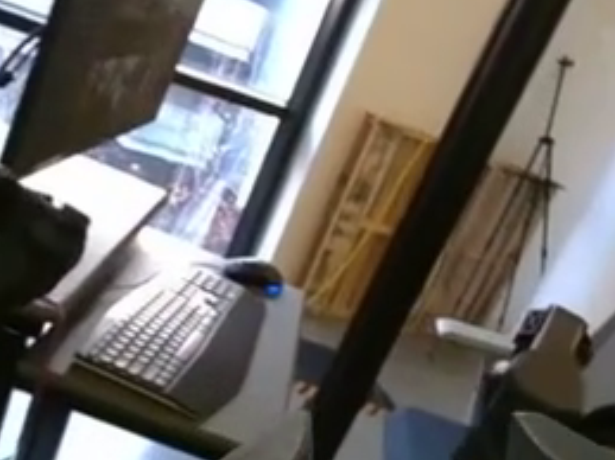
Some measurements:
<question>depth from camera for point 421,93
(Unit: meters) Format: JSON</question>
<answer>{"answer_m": 3.632}</answer>
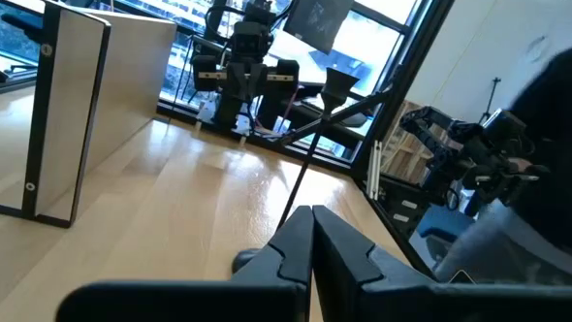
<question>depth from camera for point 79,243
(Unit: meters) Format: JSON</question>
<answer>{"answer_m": 0.292}</answer>
